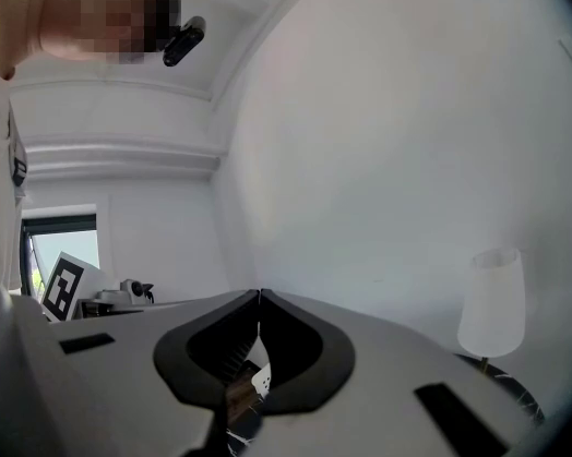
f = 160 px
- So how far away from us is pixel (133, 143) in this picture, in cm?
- Roughly 70.2 cm.
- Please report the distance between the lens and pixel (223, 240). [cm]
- Roughly 141.9 cm.
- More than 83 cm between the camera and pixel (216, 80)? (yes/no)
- Yes.
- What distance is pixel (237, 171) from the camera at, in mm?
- Roughly 1124 mm.
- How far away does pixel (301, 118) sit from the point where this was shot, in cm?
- Roughly 67.1 cm.
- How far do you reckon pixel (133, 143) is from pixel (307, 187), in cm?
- Roughly 111.4 cm.
